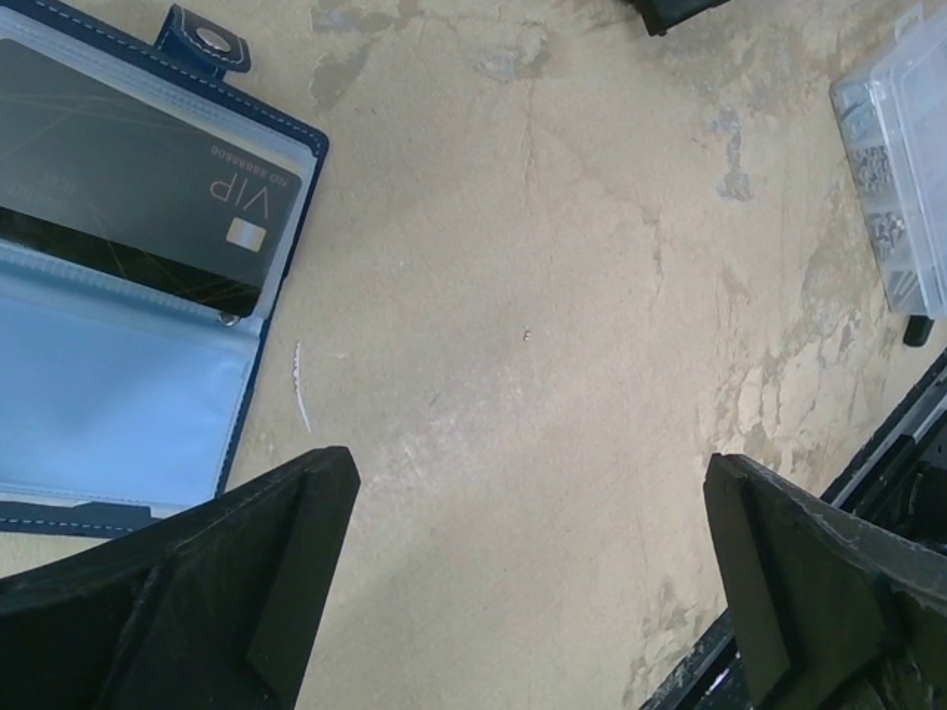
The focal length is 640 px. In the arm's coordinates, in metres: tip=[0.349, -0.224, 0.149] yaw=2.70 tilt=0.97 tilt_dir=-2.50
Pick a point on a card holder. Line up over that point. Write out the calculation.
Card holder: pixel (122, 178)
Where the gripper would land: (348, 411)
Offset right in the image ≈ -0.077 m
Offset up in the image ≈ 0.079 m
Image right, in the arm's axes = (cos(yaw), sin(yaw)) = (cos(2.70), sin(2.70)) = (-0.904, 0.427)
Image up, in the arm's axes = (-sin(yaw), cos(yaw)) = (-0.427, -0.904)
Move = offset right × image right + offset up × image up = -0.077 × (-0.904, 0.427) + 0.079 × (-0.427, -0.904) = (0.036, -0.104) m
Goal = tip + move = (0.349, -0.224) + (0.036, -0.104) = (0.385, -0.328) m
Length of the move = √(0.036² + (-0.104)²) = 0.110 m
Lined up before moving (within 0.02 m)? 0.110 ≥ 0.02, so no
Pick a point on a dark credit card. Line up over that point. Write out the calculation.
Dark credit card: pixel (83, 176)
Where the gripper would land: (348, 411)
Offset right in the image ≈ -0.086 m
Offset up in the image ≈ 0.078 m
Image right, in the arm's axes = (cos(yaw), sin(yaw)) = (cos(2.70), sin(2.70)) = (-0.904, 0.427)
Image up, in the arm's axes = (-sin(yaw), cos(yaw)) = (-0.427, -0.904)
Move = offset right × image right + offset up × image up = -0.086 × (-0.904, 0.427) + 0.078 × (-0.427, -0.904) = (0.044, -0.107) m
Goal = tip + move = (0.349, -0.224) + (0.044, -0.107) = (0.393, -0.331) m
Length of the move = √(0.044² + (-0.107)²) = 0.116 m
Lined up before moving (within 0.02 m)? 0.116 ≥ 0.02, so no
